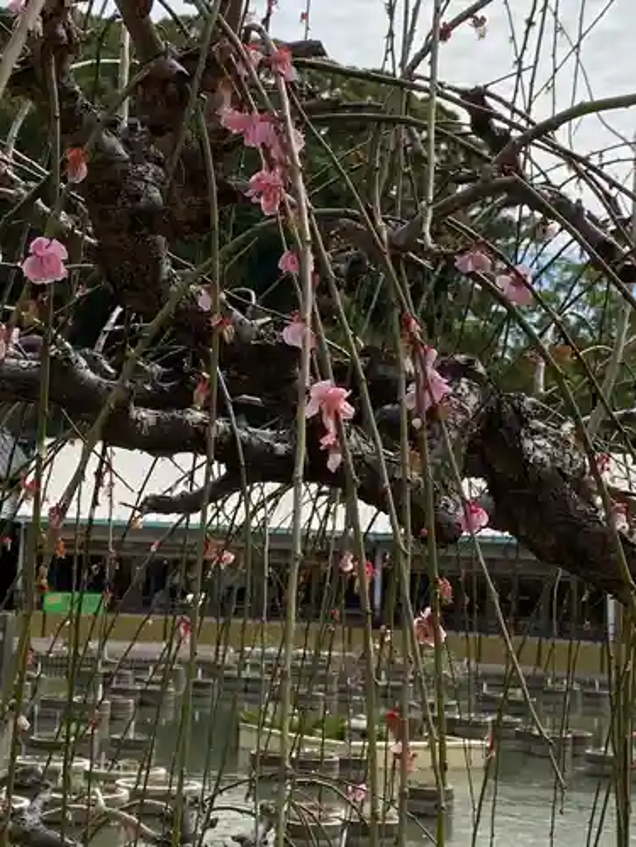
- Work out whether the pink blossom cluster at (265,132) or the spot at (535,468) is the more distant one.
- It would be the spot at (535,468).
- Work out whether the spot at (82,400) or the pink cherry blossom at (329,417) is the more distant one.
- It would be the spot at (82,400).
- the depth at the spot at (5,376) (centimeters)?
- About 138.6 centimeters.
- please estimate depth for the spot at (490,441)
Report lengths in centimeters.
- About 143.2 centimeters from the camera.
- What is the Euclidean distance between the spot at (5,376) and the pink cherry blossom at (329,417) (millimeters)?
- They're about 283 millimeters apart.
